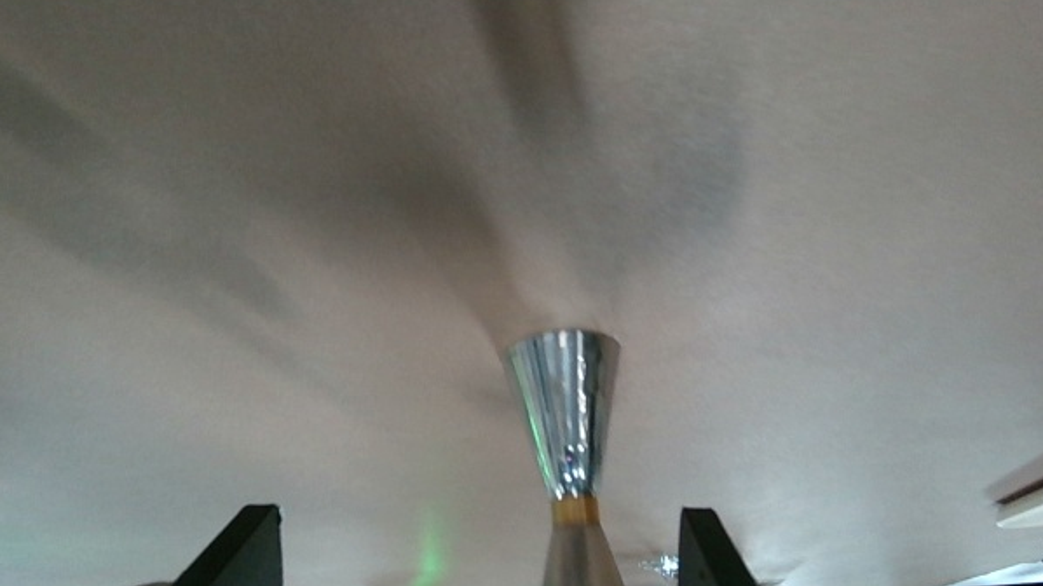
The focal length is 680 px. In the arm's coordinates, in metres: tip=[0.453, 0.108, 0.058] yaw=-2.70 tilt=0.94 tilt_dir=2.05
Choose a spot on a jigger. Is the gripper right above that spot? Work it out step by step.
Jigger: pixel (564, 398)
Where the gripper would land: (469, 310)
Error right in the picture ≈ 0.027 m
Error up in the picture ≈ -0.028 m
Picture right, in the arm's axes = (cos(yaw), sin(yaw)) = (cos(-2.70), sin(-2.70)) = (-0.904, -0.427)
Picture up, in the arm's axes = (-sin(yaw), cos(yaw)) = (0.427, -0.904)
Move = error right × picture right + error up × picture up = 0.027 × (-0.904, -0.427) + (-0.028) × (0.427, -0.904) = (-0.036, 0.014) m
Goal = tip + move = (0.453, 0.108) + (-0.036, 0.014) = (0.417, 0.122) m
Distance to move = √((-0.036)² + 0.014²) = 0.039 m
Lined up (within 0.02 m)? 0.039 ≥ 0.02, so no
